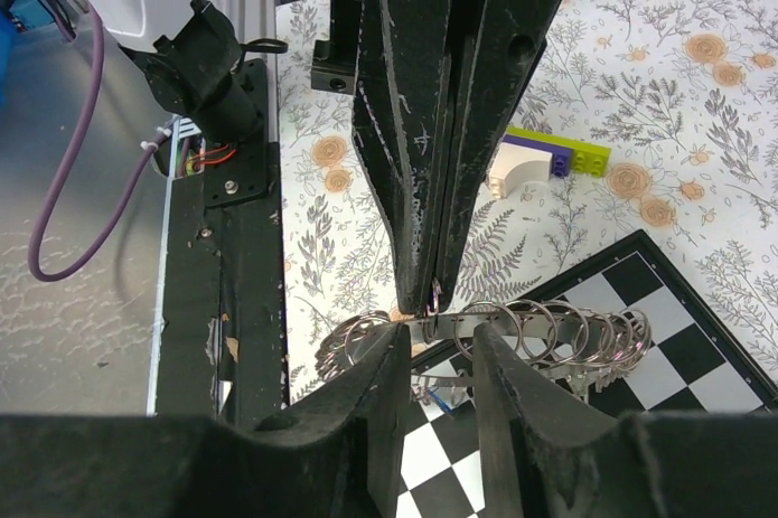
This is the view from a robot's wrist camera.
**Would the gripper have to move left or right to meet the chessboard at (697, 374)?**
The answer is right.

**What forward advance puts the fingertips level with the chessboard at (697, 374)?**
That'd be 8.8cm.

